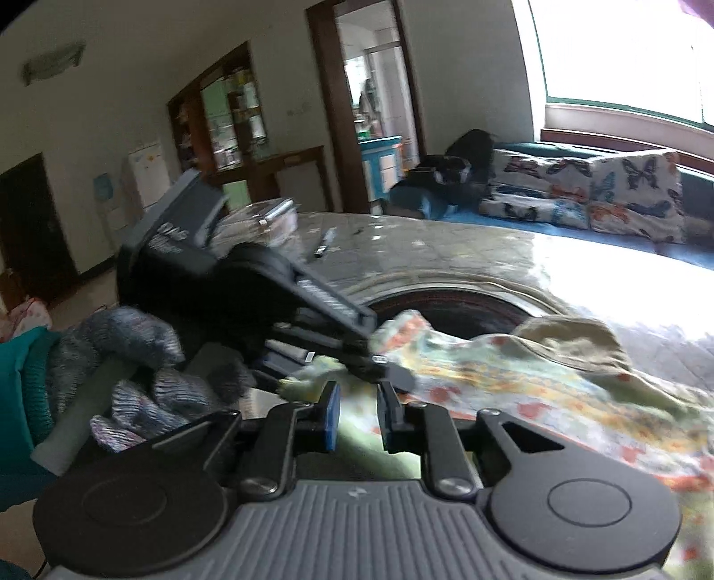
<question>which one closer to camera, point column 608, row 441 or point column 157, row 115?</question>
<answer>Point column 608, row 441.</answer>
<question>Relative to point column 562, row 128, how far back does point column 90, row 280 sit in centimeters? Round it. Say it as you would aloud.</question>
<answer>One hundred seventy-one centimetres.</answer>
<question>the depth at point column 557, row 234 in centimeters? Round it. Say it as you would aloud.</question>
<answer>One hundred twenty-five centimetres.</answer>
